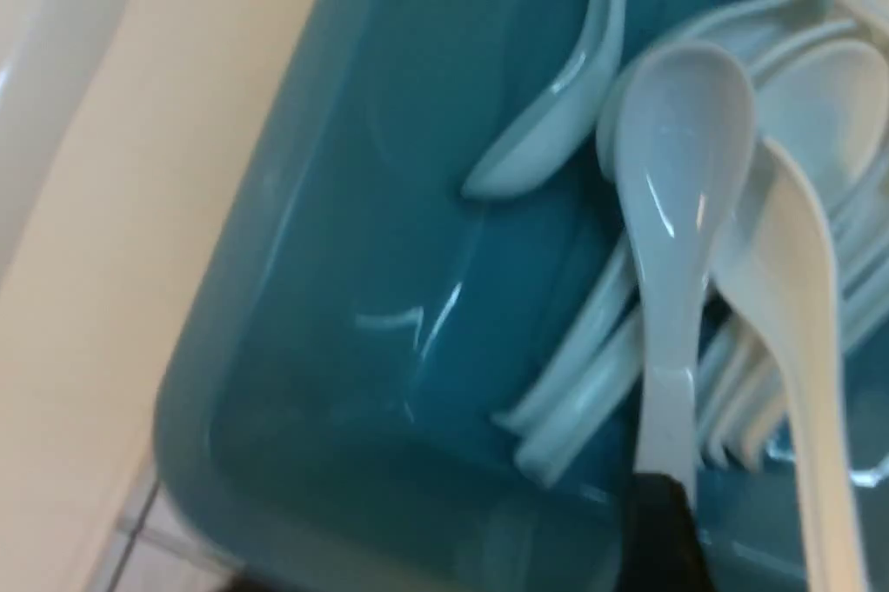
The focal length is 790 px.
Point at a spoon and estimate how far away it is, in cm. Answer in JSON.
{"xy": [538, 140], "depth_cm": 22.6}
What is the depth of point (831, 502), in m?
0.18
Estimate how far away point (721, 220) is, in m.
0.21
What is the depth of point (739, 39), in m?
0.22
